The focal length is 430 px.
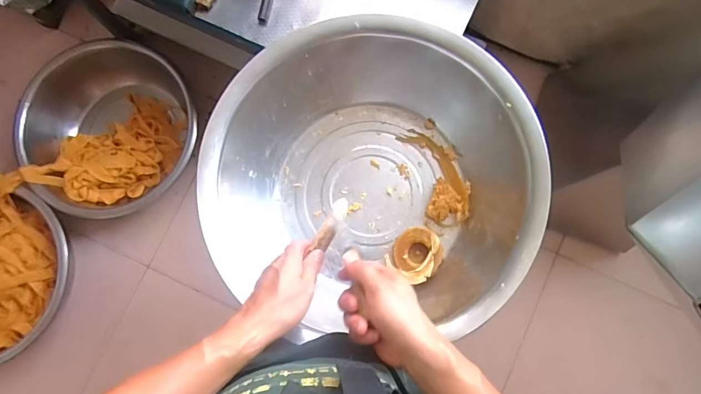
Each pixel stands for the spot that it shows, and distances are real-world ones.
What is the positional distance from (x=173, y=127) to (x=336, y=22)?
3.288 feet

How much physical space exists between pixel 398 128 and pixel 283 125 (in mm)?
191

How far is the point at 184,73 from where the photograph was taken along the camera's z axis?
1486mm

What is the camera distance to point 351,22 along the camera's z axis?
2.005 ft

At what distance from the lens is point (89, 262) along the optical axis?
1364 millimetres

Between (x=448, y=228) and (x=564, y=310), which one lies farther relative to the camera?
(x=564, y=310)

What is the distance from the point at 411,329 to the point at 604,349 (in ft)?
4.21

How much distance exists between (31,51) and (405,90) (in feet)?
4.53

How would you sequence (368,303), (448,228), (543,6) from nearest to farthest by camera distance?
(368,303)
(448,228)
(543,6)

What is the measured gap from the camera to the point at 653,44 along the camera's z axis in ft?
3.70

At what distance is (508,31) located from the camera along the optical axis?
1323 millimetres

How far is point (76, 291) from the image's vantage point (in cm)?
135.5

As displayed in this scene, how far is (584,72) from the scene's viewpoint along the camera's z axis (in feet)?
4.29

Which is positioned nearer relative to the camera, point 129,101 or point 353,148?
point 353,148

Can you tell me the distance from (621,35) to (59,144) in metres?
1.70

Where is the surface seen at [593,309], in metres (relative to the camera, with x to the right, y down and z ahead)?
(0.780, 0.361, 1.366)

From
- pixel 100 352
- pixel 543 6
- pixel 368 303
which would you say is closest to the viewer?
pixel 368 303

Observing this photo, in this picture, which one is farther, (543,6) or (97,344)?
(97,344)

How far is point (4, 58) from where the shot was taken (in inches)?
56.85

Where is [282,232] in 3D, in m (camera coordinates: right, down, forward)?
(-0.108, 0.057, 0.696)

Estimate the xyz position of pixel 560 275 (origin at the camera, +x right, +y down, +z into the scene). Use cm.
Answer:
(68.8, 25.7, 139.3)

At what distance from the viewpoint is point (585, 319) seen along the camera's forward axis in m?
1.38

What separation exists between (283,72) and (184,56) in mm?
992
